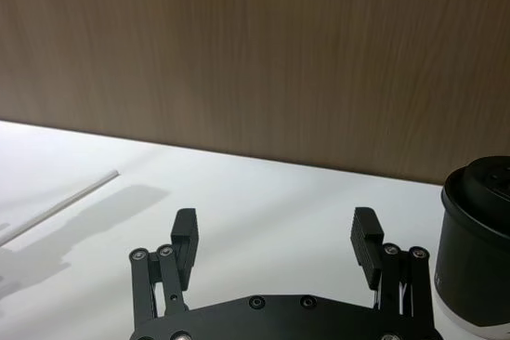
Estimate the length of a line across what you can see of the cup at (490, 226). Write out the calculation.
Physical span ≈ 12.0 cm
Opposite edges: (490, 157), (490, 336)
Span in pixels = 336 - 157 = 179 px
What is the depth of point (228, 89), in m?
0.424
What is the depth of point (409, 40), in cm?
33.9
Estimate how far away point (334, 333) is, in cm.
11.2
